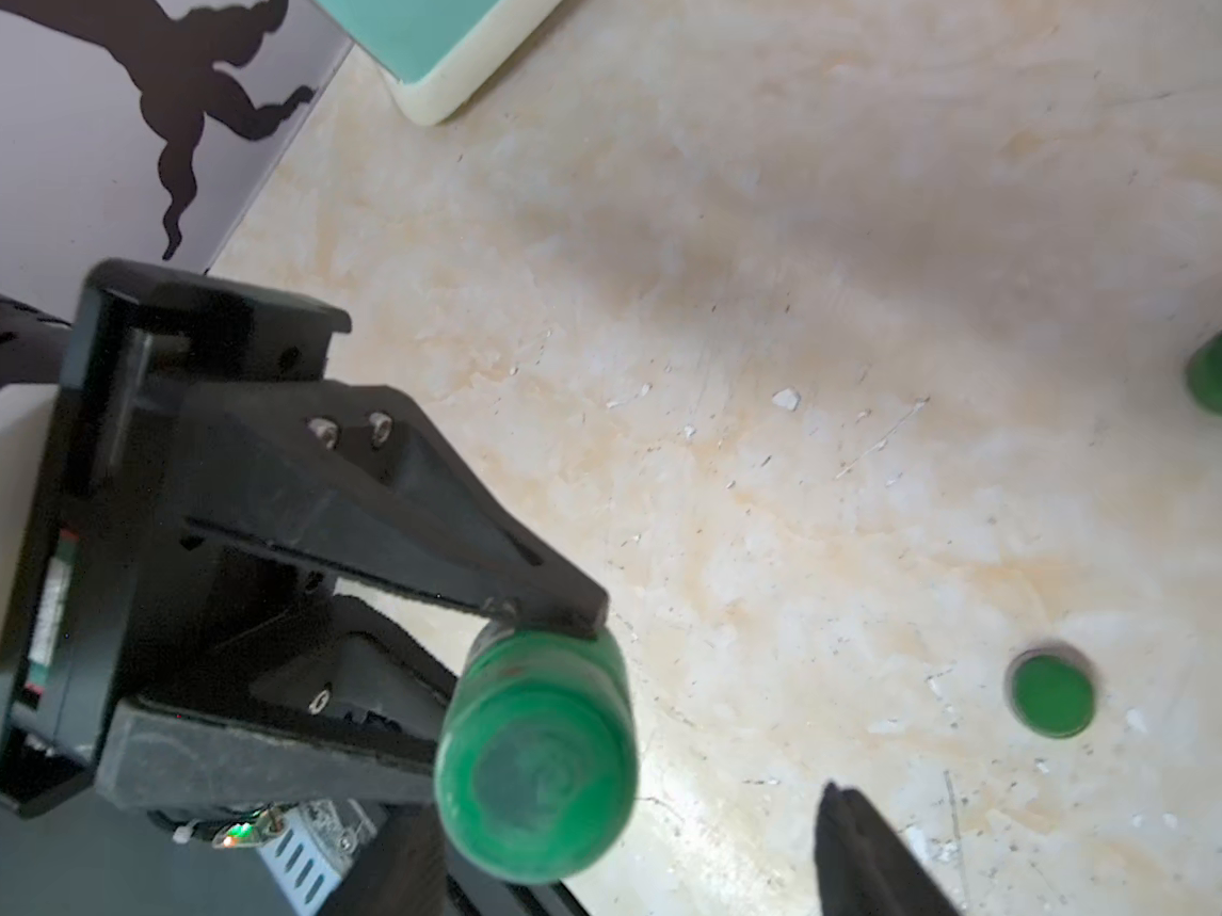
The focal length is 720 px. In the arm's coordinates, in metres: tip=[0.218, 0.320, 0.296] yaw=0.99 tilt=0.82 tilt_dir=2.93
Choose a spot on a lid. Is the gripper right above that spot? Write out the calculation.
Lid: at (535, 771)
Going straight down, the gripper lands at: (837, 709)
Error right in the image ≈ -0.022 m
Error up in the image ≈ 0.005 m, ignoring height (the point only appears below the landing spot because of the viewpoint)
Image right, in the arm's axes = (cos(yaw), sin(yaw)) = (cos(0.99), sin(0.99)) = (0.549, 0.836)
Image up, in the arm's axes = (-sin(yaw), cos(yaw)) = (-0.836, 0.549)
Move = error right × image right + error up × image up = -0.022 × (0.549, 0.836) + 0.005 × (-0.836, 0.549) = (-0.016, -0.016) m
Target = tip + move = (0.218, 0.320) + (-0.016, -0.016) = (0.202, 0.304) m
Length of the move = √((-0.016)² + (-0.016)²) = 0.023 m
Lined up (within 0.02 m)? 0.023 ≥ 0.02, so no
